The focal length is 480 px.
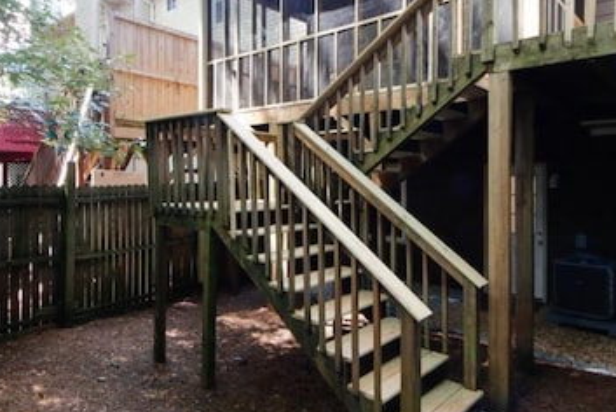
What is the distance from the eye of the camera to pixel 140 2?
590 inches

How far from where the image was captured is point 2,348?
4.94 metres

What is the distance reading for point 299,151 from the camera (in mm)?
4553

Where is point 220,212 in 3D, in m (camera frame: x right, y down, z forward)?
(-0.67, 0.03, 3.76)

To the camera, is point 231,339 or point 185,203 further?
point 231,339

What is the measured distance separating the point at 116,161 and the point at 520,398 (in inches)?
318

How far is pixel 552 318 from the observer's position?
5572 millimetres

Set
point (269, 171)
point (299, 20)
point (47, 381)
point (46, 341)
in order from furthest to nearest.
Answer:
point (299, 20) > point (46, 341) > point (47, 381) > point (269, 171)

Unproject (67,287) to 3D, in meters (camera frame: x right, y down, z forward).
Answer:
(-2.72, 0.89, 5.57)

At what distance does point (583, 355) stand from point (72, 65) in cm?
643

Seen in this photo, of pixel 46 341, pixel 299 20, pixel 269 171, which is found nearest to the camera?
pixel 269 171

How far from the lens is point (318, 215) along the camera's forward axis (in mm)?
3147

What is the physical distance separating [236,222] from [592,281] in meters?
4.07

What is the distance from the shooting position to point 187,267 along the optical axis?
7.01 m

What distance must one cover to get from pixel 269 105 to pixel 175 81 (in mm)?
3909

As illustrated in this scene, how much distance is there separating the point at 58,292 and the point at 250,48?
419 centimetres

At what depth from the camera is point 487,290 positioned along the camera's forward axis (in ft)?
11.7

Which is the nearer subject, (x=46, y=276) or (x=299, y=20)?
(x=46, y=276)

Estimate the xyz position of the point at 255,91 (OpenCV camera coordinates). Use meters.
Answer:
(-0.77, -1.72, 7.01)

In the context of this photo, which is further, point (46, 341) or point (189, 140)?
point (46, 341)

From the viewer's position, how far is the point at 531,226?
4.03 meters

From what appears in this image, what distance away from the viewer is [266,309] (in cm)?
630

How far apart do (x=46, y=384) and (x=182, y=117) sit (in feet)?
8.10
